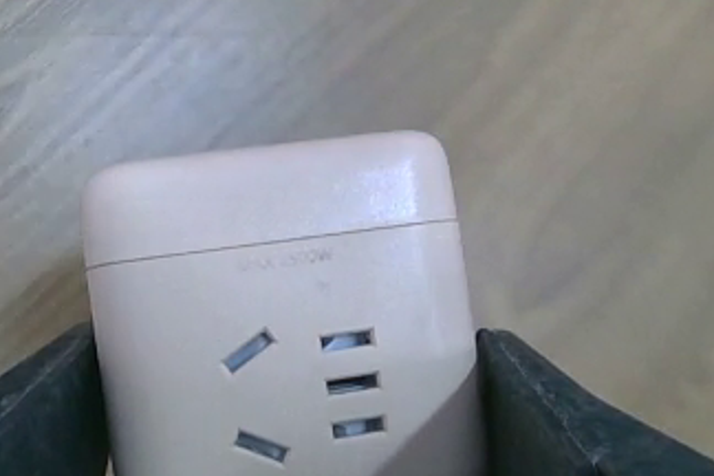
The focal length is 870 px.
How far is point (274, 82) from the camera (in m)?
0.237
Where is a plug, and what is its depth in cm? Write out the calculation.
Position in the image: (285, 318)
Edges: (106, 402), (475, 354)
Apparent size = sqrt((475 - 106)^2 + (402 - 354)^2) = 372 px
Real size ≈ 5.4 cm
Distance from the camera = focal length * real size / apparent size = 870 * 5.4 / 372 = 12.6 cm
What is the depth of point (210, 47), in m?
0.231
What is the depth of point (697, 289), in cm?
28.8
